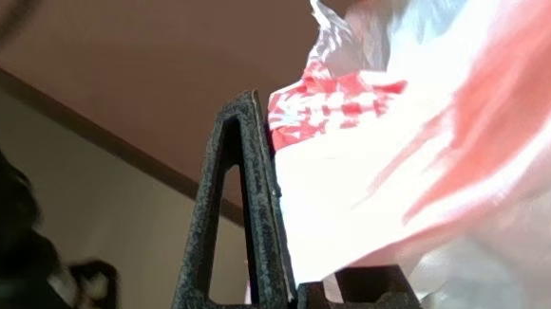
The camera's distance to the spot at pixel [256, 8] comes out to 0.67 m.
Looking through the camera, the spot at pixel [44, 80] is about 0.67 m away.
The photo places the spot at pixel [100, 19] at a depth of 0.64 m.
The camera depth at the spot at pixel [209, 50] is 0.69 m.
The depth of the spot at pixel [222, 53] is 0.69 m.
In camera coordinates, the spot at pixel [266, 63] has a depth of 0.71 m.
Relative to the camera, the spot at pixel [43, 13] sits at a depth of 0.63 m.
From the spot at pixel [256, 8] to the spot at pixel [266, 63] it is 0.07 m.
